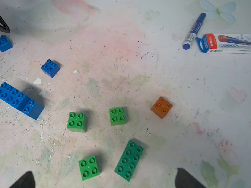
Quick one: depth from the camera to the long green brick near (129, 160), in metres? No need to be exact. About 0.28 metres from the camera.
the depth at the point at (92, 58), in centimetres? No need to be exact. I'd say 38 centimetres.
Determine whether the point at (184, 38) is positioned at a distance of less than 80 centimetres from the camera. yes
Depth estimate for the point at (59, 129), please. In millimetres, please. Approximately 304 millimetres.
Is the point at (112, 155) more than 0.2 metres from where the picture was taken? yes
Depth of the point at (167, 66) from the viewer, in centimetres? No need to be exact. Maybe 39 centimetres.
